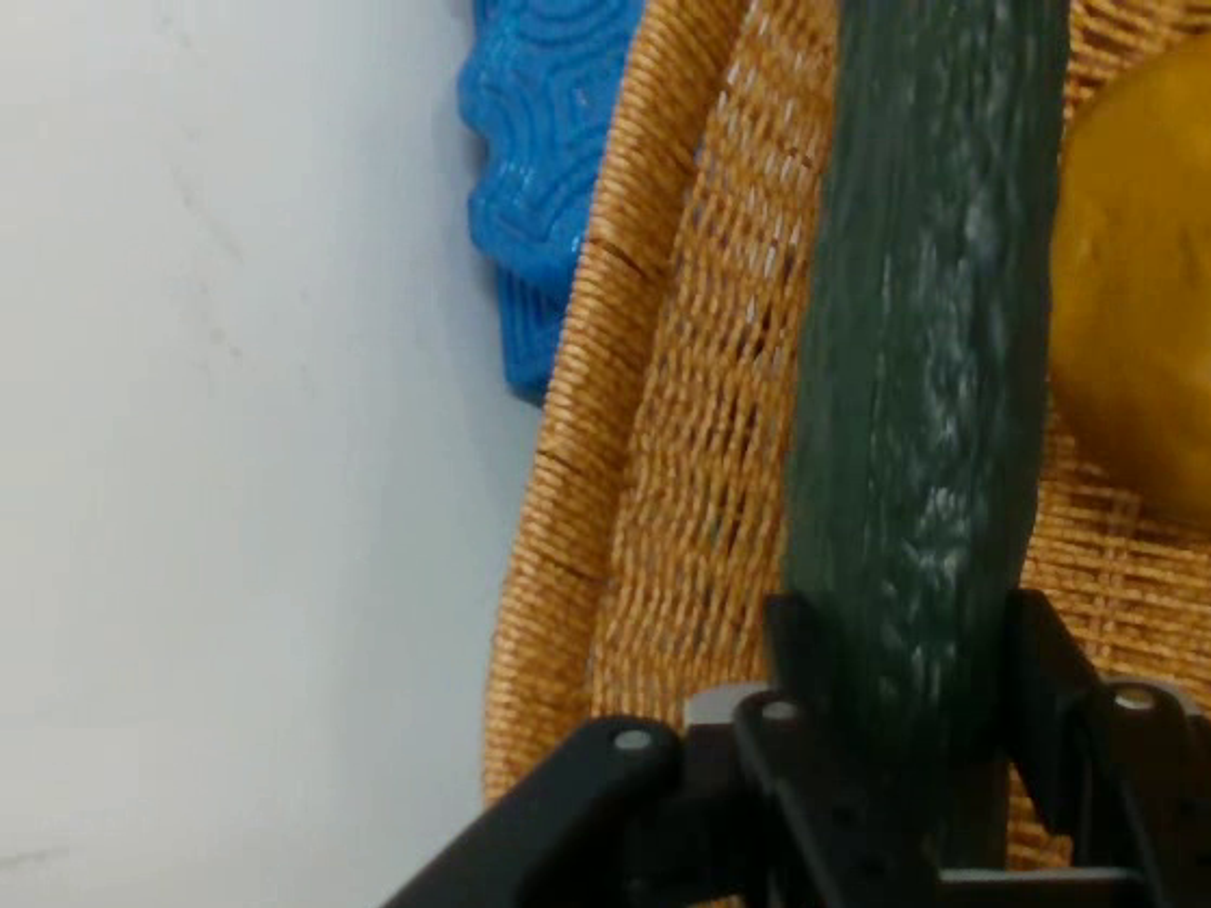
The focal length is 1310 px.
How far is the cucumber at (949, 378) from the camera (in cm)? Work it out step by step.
True size: about 3.5 cm
Opposite edges: (801, 362), (1044, 389)
Apparent size = sqrt((1044 - 801)^2 + (389 - 362)^2) = 244 px
Depth = focal length * true size / apparent size = 1310 * 3.5 / 244 = 18.8 cm
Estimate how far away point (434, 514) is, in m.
0.46
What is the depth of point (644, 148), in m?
0.27
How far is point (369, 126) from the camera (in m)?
0.47
